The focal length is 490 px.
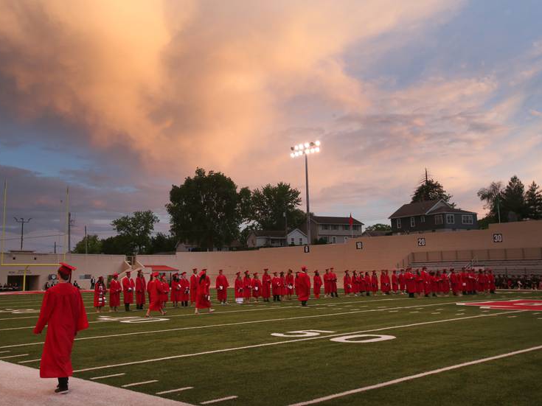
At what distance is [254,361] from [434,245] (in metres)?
38.1

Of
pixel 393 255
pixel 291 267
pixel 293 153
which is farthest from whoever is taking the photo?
pixel 291 267

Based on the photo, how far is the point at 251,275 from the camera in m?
57.6

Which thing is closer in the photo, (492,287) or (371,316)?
(371,316)

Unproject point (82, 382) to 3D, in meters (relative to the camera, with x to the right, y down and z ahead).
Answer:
(-2.74, 2.62, 7.17)

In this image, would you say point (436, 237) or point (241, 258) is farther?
point (241, 258)

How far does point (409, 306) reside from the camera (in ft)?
67.3

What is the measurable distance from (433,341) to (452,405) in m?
4.96

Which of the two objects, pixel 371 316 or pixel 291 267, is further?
pixel 291 267

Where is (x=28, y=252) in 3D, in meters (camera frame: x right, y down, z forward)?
(-25.33, 5.16, 51.34)

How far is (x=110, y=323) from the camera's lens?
15957 millimetres

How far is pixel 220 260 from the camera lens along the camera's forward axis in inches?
2410

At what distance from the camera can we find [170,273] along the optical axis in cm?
5796

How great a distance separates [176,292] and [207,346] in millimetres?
14018

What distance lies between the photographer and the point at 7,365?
28.0ft

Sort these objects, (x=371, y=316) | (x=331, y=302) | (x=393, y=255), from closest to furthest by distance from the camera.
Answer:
(x=371, y=316) → (x=331, y=302) → (x=393, y=255)

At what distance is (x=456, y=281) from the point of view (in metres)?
28.0

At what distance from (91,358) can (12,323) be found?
9019 millimetres

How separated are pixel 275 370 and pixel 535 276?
32605mm

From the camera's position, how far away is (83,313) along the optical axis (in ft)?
24.3

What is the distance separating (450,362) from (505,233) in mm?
36251

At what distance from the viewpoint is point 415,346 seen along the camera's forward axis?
380 inches

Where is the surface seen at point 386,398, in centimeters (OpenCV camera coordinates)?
(140, 236, 594)
